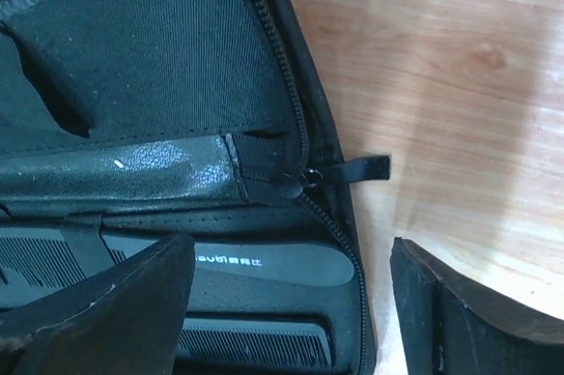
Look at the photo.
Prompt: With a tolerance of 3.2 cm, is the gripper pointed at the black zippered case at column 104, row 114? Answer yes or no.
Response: no

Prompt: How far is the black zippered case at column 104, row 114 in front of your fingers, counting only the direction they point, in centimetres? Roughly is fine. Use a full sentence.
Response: The approach depth from the fingertips to the black zippered case at column 104, row 114 is about 3 cm.

